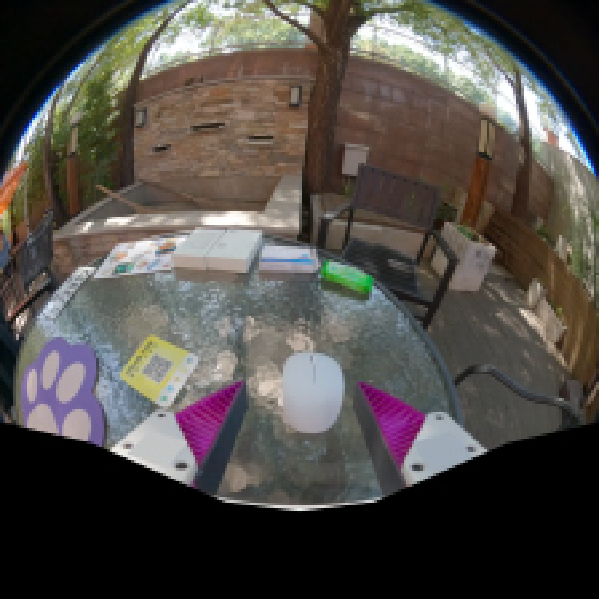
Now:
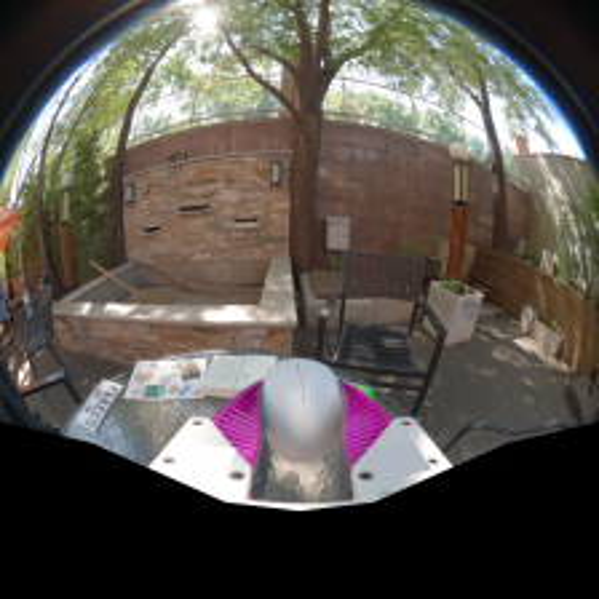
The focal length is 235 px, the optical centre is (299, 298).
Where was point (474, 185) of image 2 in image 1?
[500, 149]
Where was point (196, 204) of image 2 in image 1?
[209, 122]
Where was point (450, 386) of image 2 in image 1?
[451, 331]
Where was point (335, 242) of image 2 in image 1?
[351, 167]
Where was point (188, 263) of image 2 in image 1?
[196, 179]
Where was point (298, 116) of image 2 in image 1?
[323, 48]
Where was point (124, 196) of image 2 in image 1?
[135, 121]
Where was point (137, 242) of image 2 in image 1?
[146, 161]
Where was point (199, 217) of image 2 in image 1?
[211, 135]
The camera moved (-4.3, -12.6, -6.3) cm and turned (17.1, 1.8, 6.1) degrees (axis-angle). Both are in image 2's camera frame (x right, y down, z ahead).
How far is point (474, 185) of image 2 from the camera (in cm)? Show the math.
In image 1: (500, 149)
Lens distortion: too large to triangulate
Estimated depth ≈ 301.3 cm
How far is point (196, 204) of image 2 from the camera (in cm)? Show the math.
In image 1: (209, 122)
Lens distortion: too large to triangulate
Estimated depth ≈ 275.6 cm
